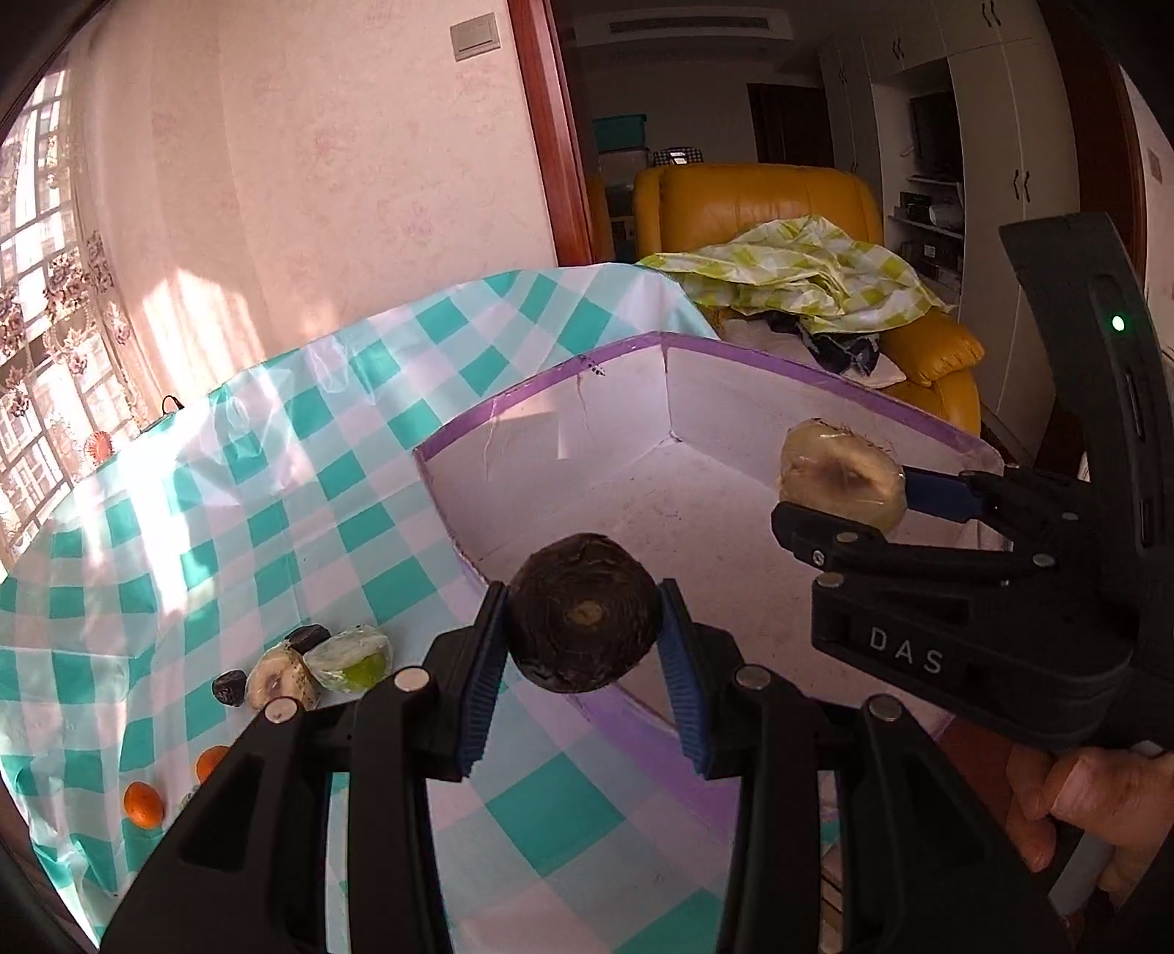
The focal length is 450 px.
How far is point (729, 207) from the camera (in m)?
1.128
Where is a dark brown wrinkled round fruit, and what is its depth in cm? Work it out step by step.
Position in the image: (585, 607)
Edges: (583, 534), (586, 691)
Size in pixels = √((586 − 583)² + (691 − 534)²) = 157 px
Real size ≈ 4.0 cm
Distance = focal length × real size ÷ size in pixels = 450 × 4.0 ÷ 157 = 11.5 cm
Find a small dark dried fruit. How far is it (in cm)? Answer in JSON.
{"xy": [230, 684], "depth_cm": 24.5}
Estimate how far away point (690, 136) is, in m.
3.562
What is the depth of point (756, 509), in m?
0.354
